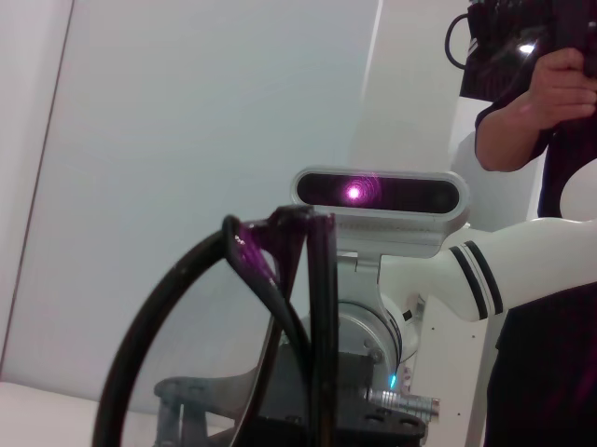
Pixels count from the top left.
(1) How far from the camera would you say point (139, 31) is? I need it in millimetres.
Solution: Approximately 722 millimetres.
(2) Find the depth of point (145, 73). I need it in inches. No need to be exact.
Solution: Approximately 28 inches.
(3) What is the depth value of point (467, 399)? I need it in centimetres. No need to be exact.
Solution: Approximately 176 centimetres.
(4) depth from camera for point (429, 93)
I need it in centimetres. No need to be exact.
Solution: Approximately 184 centimetres.
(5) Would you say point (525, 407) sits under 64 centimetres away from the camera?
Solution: No.
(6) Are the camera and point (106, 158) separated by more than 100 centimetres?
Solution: No.
